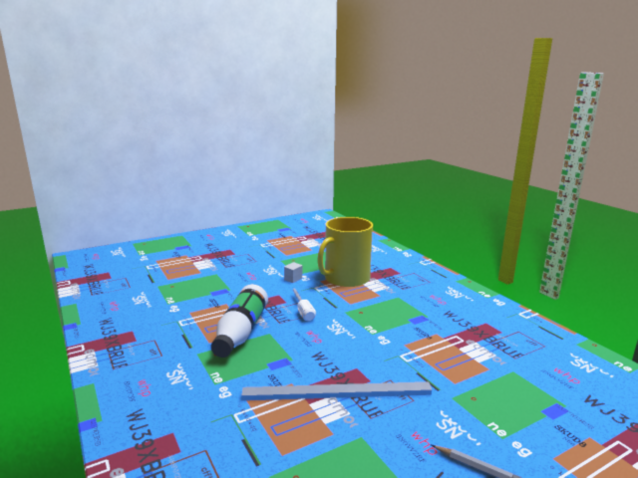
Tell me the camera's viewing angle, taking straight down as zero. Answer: 69°
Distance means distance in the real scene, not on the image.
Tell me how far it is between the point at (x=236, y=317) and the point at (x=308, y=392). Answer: 167 millimetres
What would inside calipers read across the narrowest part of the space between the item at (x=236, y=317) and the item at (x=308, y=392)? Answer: 67 millimetres
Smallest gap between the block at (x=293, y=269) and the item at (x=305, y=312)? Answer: 52 millimetres
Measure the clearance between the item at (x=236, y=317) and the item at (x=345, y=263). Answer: 124 millimetres
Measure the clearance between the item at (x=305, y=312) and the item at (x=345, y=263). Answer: 58 millimetres
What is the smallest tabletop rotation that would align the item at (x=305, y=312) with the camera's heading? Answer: 18°
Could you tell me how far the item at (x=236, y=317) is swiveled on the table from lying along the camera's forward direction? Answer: 10°
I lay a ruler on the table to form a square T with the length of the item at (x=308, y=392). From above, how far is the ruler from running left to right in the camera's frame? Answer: 87°
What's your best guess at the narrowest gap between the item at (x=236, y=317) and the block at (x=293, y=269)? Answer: 119 millimetres
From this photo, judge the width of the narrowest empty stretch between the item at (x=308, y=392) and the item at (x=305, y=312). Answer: 172 millimetres
